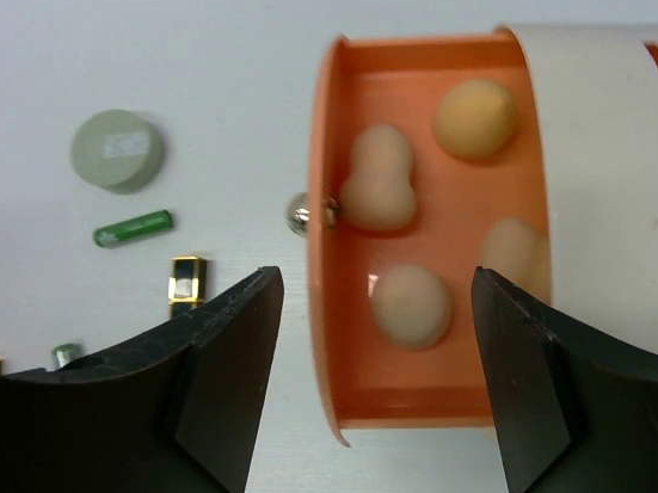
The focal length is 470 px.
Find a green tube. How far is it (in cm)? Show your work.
Location: (109, 235)
Opposite edges: (95, 240), (172, 218)
Span in the image = √((172 - 95)² + (240 - 218)²) = 80 px
True span ≈ 7.0 cm
Distance = focal length × true span / span in the image = 470 × 7.0 / 80 = 41.1 cm
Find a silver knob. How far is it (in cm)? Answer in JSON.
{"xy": [297, 214], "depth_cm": 21.9}
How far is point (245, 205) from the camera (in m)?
0.438
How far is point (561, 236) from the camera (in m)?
0.166
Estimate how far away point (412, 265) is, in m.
0.236
